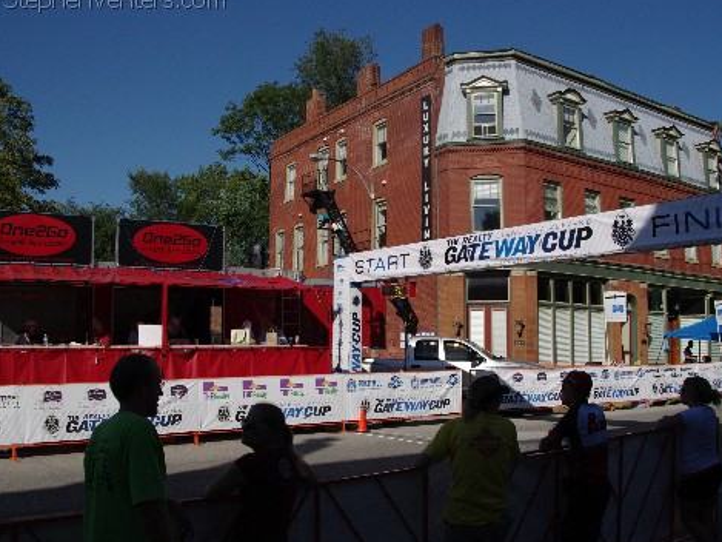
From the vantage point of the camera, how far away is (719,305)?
2842 cm

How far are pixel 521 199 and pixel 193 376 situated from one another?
56.2ft

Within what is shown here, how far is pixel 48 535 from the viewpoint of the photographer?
142 inches

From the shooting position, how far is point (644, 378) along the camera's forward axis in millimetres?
21902

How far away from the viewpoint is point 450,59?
101 feet

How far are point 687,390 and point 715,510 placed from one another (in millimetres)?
1578

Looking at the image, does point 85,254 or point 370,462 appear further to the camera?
point 85,254

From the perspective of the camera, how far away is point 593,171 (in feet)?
109

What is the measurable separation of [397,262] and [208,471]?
8819 mm

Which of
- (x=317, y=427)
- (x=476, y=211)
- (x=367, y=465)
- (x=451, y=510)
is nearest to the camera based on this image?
(x=451, y=510)

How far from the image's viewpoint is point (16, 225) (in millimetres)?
18246

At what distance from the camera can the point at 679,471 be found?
6.45 meters

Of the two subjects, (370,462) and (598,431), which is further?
(370,462)

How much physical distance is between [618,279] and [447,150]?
10182 millimetres

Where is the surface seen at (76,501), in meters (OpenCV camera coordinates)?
(-3.51, 2.84, 9.13)

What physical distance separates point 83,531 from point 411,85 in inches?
1209

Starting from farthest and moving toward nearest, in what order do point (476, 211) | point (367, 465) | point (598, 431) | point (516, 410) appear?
1. point (476, 211)
2. point (516, 410)
3. point (367, 465)
4. point (598, 431)

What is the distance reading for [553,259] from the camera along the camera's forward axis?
15.2 meters

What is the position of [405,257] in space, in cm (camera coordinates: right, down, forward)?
(111, -32, 1841)

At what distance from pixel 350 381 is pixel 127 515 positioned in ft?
41.5

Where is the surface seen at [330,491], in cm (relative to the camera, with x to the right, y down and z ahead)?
(-19, 135, 451)

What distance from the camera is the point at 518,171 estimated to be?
30.1m

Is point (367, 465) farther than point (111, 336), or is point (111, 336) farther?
point (111, 336)
